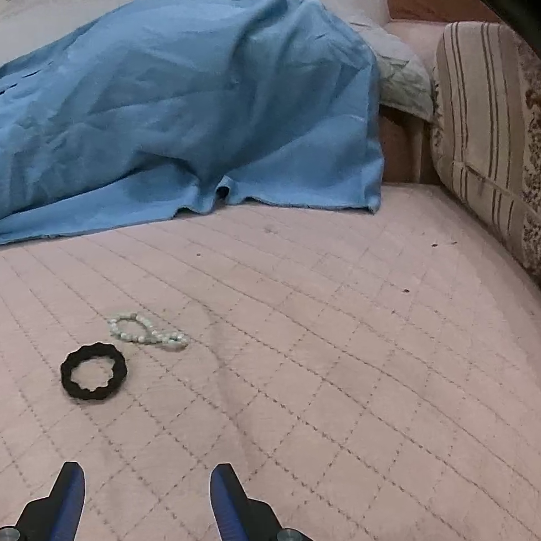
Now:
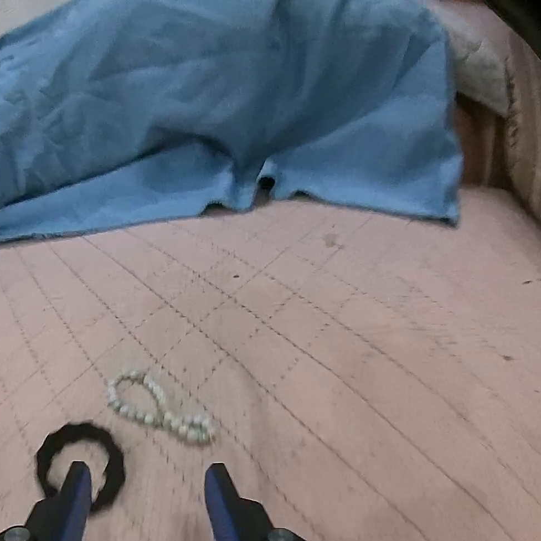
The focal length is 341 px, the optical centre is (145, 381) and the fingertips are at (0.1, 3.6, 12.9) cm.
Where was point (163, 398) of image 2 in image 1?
[150, 326]
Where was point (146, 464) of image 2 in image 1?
[140, 364]
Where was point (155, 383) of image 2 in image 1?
[144, 318]
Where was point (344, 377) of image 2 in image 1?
[278, 311]
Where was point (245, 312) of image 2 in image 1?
[205, 276]
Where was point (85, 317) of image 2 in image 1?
[91, 286]
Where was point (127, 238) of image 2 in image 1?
[118, 236]
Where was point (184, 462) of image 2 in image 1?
[166, 360]
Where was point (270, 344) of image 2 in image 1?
[223, 292]
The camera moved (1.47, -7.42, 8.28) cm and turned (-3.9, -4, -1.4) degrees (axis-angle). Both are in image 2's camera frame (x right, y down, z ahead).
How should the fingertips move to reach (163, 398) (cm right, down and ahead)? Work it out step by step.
Same point in image 1: (150, 326)
Lens distortion: small
With the camera's turn undone = (150, 326) rotated by (3.9, 4, 1.4) degrees = (176, 302)
Parallax in y = 302 - 398 = -96 px
Pixels from centre = 302 - 381 = -79 px
Depth = (focal length × move down - pixels from centre × move ahead) / parallax = (341 × (-7.42) - (-79) × 8.28) / (-96) = (-2530.22 - (-654.12)) / (-96) = -1876.1 / (-96) = 19.5 cm
Right of the camera = (x - centre x) × depth / focal length = (163 - 145) × 19.5 / 341 = 1.0 cm
Down from the camera = (y - centre y) × depth / focal length = (398 - 381) × 19.5 / 341 = 1.0 cm
Offset = (right, down, depth) - fingertips = (1.0, 1.0, 19.5) - (0.1, 3.6, 12.9) = (0.9, -2.6, 6.6) cm
If I closed now, would that point be between the fingertips? no
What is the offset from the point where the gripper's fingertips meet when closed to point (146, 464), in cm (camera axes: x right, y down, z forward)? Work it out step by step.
Same point in image 1: (140, 364)
Lens distortion: small
With the camera's turn undone = (140, 364) rotated by (3.9, 4, 1.4) degrees = (165, 341)
Parallax in y = 341 - 464 = -123 px
Pixels from centre = 341 - 381 = -40 px
Depth = (focal length × move down - pixels from centre × move ahead) / parallax = (341 × (-7.42) - (-40) × 8.28) / (-123) = (-2530.22 - (-331.2)) / (-123) = -2199.02 / (-123) = 17.9 cm
Right of the camera = (x - centre x) × depth / focal length = (146 - 145) × 17.9 / 341 = 0.1 cm
Down from the camera = (y - centre y) × depth / focal length = (464 - 381) × 17.9 / 341 = 4.4 cm
Offset = (right, down, depth) - fingertips = (0.1, 4.4, 17.9) - (0.1, 3.6, 12.9) = (0.0, 0.8, 5.0) cm
If I closed now, would that point be between the fingertips? no
